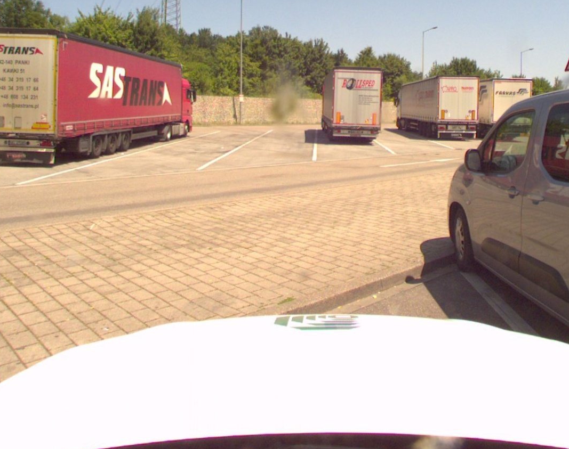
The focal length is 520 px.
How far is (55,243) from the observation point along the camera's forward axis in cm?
604

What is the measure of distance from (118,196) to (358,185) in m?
4.72

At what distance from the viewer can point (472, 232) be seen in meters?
5.04

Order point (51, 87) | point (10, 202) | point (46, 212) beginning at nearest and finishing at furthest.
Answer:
point (46, 212)
point (10, 202)
point (51, 87)

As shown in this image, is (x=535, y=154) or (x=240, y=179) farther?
(x=240, y=179)

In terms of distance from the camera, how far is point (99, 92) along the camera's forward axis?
17.8 metres

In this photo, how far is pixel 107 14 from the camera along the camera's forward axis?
144 ft

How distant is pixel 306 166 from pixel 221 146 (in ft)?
29.6

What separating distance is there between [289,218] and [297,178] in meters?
5.80

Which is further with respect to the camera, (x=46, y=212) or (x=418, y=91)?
(x=418, y=91)

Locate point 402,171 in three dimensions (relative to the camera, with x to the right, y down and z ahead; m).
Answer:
(3.32, -1.47, 14.31)

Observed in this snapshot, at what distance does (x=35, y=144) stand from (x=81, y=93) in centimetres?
216

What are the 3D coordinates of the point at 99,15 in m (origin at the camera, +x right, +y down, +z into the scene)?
(-15.64, -17.37, 42.10)

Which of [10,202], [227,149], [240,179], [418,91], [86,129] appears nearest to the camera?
[10,202]

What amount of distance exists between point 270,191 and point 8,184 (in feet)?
22.0

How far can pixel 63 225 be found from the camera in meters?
6.81

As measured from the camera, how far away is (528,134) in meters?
3.66

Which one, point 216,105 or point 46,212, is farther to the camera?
point 216,105

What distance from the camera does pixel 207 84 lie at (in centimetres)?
4799

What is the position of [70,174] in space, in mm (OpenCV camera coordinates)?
(-5756, -1372, 14288)

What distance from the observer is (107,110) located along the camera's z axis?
18.6 meters

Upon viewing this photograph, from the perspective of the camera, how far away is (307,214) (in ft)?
25.0

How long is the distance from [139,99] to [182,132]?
7126mm
